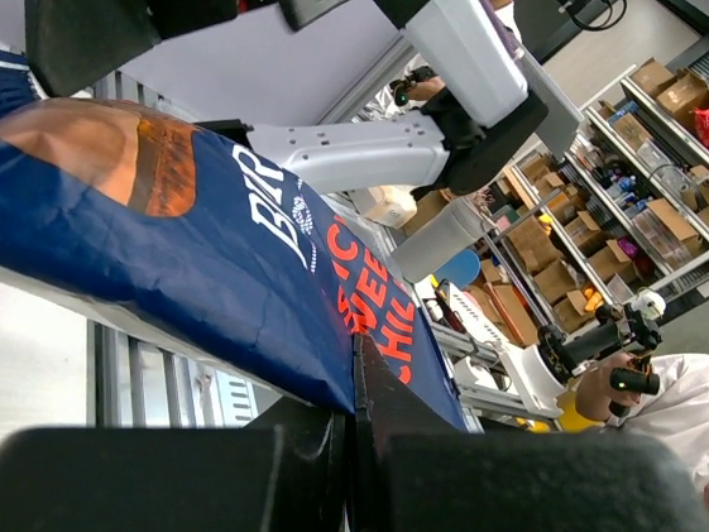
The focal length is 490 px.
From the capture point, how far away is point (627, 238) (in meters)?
3.518

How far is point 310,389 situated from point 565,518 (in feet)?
0.209

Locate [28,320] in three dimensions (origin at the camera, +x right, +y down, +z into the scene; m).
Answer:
(-0.230, 0.038, 0.346)

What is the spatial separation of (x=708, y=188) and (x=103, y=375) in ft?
12.577

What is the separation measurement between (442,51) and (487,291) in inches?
136.25

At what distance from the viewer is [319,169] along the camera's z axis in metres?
0.435

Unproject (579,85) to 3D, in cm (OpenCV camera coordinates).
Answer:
(187.4, -150.5, 409.2)

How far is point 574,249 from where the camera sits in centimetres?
365.0

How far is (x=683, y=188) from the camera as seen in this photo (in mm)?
3265

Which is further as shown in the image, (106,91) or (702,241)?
(702,241)

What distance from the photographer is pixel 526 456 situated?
0.035m

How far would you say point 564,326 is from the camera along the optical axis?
11.478 feet

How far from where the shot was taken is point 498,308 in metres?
3.585

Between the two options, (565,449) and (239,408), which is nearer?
(565,449)

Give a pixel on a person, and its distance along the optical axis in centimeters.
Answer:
(702, 402), 100.8 centimeters

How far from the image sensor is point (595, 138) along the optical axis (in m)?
3.924

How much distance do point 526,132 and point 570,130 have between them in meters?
0.417

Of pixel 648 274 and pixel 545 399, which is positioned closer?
pixel 545 399
